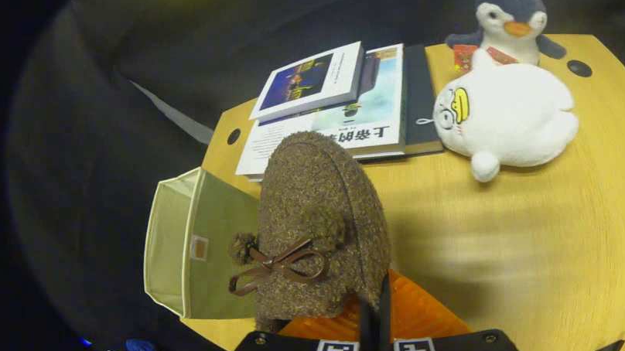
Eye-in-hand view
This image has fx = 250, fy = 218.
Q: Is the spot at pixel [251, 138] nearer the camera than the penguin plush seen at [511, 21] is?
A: No
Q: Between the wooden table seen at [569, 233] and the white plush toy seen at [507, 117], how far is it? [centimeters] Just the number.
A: 19.8
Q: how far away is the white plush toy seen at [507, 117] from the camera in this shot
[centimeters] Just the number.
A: 21.4
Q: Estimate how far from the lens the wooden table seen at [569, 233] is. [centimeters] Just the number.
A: 18.7
